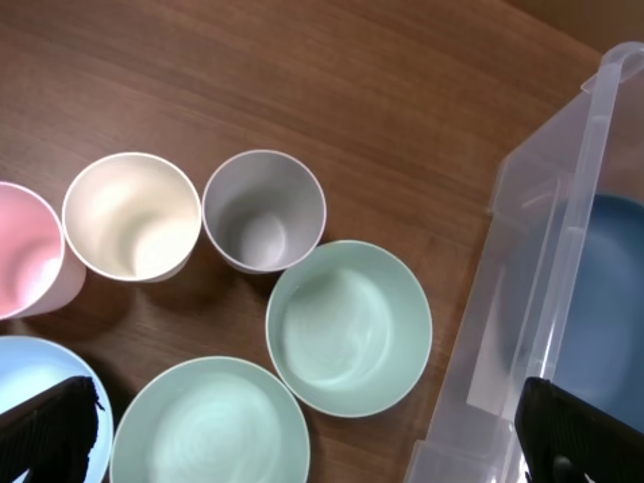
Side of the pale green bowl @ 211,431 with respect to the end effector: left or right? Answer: Left
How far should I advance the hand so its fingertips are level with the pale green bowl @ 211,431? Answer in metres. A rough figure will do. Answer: 0.15 m
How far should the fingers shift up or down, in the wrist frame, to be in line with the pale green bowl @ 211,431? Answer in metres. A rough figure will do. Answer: Down: 0.18 m
